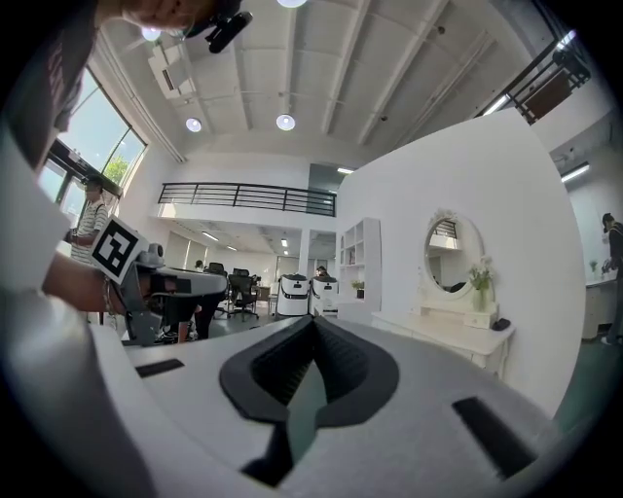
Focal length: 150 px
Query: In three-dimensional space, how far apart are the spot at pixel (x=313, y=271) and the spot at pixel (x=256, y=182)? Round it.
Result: about 3.7 m
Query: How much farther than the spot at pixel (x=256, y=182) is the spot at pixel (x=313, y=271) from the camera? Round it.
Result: about 1.4 m
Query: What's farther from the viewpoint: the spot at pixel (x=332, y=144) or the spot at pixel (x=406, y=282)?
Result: the spot at pixel (x=332, y=144)
